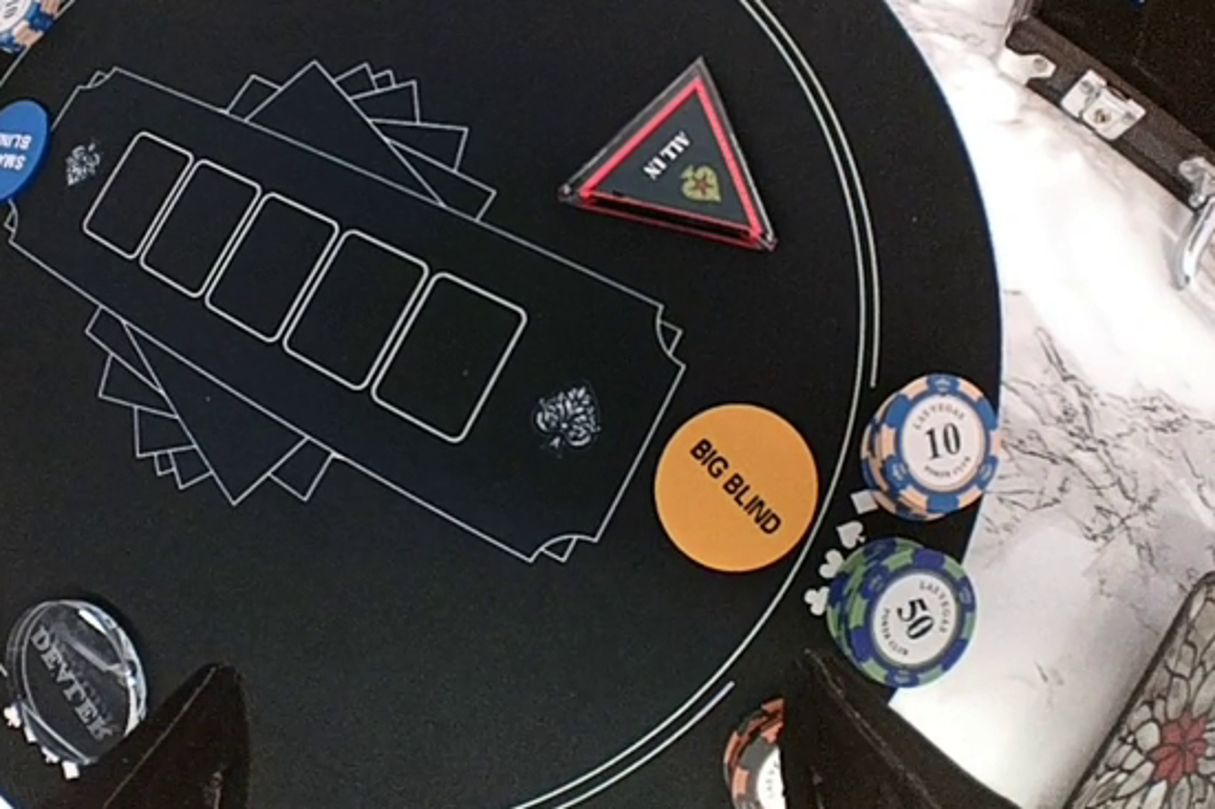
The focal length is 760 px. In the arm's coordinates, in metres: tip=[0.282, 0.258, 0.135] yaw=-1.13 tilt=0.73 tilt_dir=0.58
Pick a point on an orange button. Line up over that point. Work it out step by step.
Orange button: at (735, 479)
Going straight down, the gripper lands at: (563, 611)
Offset right in the image: about 0.051 m
Offset up in the image: about 0.038 m
Image right, in the arm's axes = (cos(yaw), sin(yaw)) = (cos(-1.13), sin(-1.13)) = (0.427, -0.904)
Image up, in the arm's axes = (-sin(yaw), cos(yaw)) = (0.904, 0.427)
Move = offset right * image right + offset up * image up = 0.051 * (0.427, -0.904) + 0.038 * (0.904, 0.427) = (0.056, -0.030) m
Goal = tip + move = (0.282, 0.258) + (0.056, -0.030) = (0.338, 0.228) m
Length of the move = sqrt(0.056^2 + (-0.030)^2) = 0.064 m
Lined up to begin with (within 0.02 m)? 0.064 >= 0.02, so no
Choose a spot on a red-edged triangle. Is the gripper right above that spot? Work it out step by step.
Red-edged triangle: at (675, 175)
Going straight down, the gripper lands at: (563, 611)
Offset right in the image: about 0.039 m
Offset up in the image: about 0.133 m
Image right, in the arm's axes = (cos(yaw), sin(yaw)) = (cos(-1.13), sin(-1.13)) = (0.427, -0.904)
Image up, in the arm's axes = (-sin(yaw), cos(yaw)) = (0.904, 0.427)
Move = offset right * image right + offset up * image up = 0.039 * (0.427, -0.904) + 0.133 * (0.904, 0.427) = (0.137, 0.022) m
Goal = tip + move = (0.282, 0.258) + (0.137, 0.022) = (0.419, 0.280) m
Length of the move = sqrt(0.137^2 + 0.022^2) = 0.139 m
Lined up (within 0.02 m)? 0.139 >= 0.02, so no
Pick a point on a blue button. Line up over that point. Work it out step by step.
Blue button: at (9, 153)
Going straight down, the gripper lands at: (563, 611)
Offset right in the image: about -0.234 m
Offset up in the image: about 0.174 m
Image right, in the arm's axes = (cos(yaw), sin(yaw)) = (cos(-1.13), sin(-1.13)) = (0.427, -0.904)
Image up, in the arm's axes = (-sin(yaw), cos(yaw)) = (0.904, 0.427)
Move = offset right * image right + offset up * image up = -0.234 * (0.427, -0.904) + 0.174 * (0.904, 0.427) = (0.057, 0.286) m
Goal = tip + move = (0.282, 0.258) + (0.057, 0.286) = (0.339, 0.544) m
Length of the move = sqrt(0.057^2 + 0.286^2) = 0.292 m
Lined up to begin with (within 0.02 m)? 0.292 >= 0.02, so no
